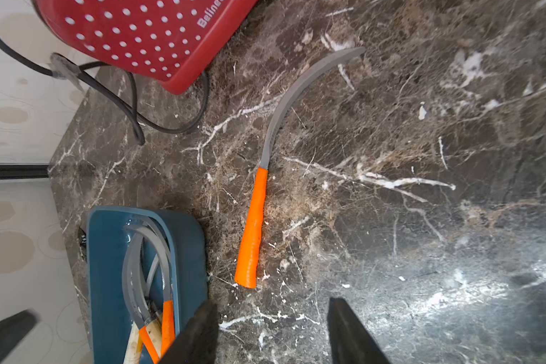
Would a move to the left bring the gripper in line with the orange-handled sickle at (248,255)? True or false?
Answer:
True.
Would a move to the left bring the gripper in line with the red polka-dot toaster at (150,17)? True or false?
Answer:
True.
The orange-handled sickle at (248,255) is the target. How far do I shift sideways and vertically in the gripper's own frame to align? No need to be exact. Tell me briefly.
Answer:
It's 0.03 m left and 0.14 m down.
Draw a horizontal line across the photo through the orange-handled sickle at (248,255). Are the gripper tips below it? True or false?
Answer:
True.
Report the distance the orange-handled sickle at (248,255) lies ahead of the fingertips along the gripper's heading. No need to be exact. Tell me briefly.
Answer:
0.17 m forward.
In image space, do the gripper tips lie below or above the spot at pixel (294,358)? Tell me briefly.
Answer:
In the shot, the gripper tips are above the spot at pixel (294,358).
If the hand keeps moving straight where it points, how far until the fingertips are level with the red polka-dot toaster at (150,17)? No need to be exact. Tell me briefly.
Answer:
0.24 m along the approach axis.
